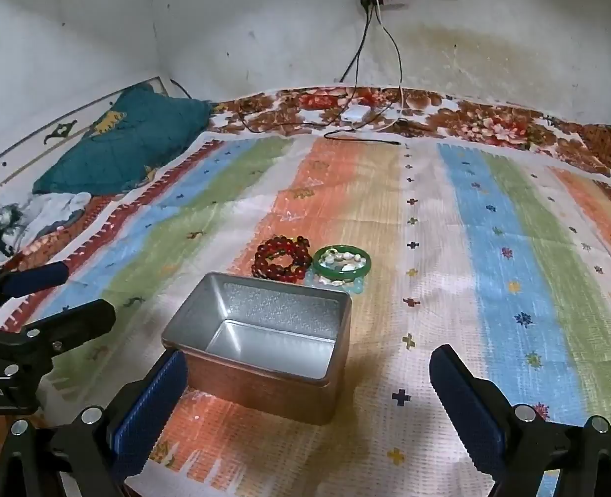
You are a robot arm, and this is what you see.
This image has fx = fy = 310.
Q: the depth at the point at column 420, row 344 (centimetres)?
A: 26.8 centimeters
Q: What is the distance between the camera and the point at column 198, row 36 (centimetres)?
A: 101.3 centimeters
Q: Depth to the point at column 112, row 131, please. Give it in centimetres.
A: 78.5 centimeters
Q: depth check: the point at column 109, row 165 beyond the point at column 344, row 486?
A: Yes
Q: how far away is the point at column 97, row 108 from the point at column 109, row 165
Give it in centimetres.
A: 41.1 centimeters
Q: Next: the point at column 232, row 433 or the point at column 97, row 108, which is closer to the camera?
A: The point at column 232, row 433
